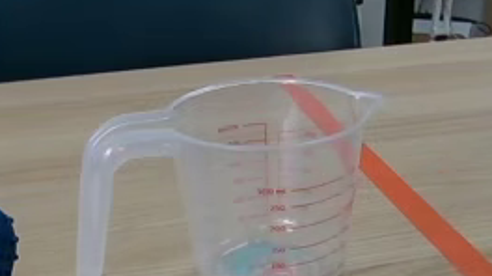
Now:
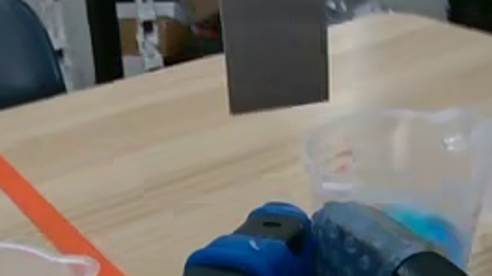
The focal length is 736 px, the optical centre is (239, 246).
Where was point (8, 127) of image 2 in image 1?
[310, 65]
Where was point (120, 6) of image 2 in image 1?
[416, 22]
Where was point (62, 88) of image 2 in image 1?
[359, 46]
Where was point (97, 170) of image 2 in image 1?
[383, 101]
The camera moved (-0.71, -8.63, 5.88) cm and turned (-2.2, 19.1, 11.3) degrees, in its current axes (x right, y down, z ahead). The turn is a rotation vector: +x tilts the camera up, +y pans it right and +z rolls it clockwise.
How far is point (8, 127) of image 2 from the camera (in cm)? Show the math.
Match in image 1: (310, 65)
Lens distortion: small
With the camera's turn undone = (310, 65) rotated by (2.2, -19.1, -11.3) degrees = (20, 42)
Parallax in y = 42 - 127 = -85 px
Pixels from centre = 42 - 246 = -204 px
Depth = (focal length × move down - pixels from centre × move ahead) / parallax = (736 × (-8.63) - (-204) × 5.88) / (-85) = (-6351.68 - (-1199.52)) / (-85) = -5152.16 / (-85) = 60.6 cm
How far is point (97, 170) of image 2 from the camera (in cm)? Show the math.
Match in image 1: (383, 101)
Lens distortion: small
With the camera's turn undone = (383, 101) rotated by (2.2, -19.1, -11.3) degrees = (103, 70)
Parallax in y = 70 - 170 = -100 px
Pixels from centre = 70 - 246 = -176 px
Depth = (focal length × move down - pixels from centre × move ahead) / parallax = (736 × (-8.63) - (-176) × 5.88) / (-100) = (-6351.68 - (-1034.88)) / (-100) = -5316.8 / (-100) = 53.2 cm
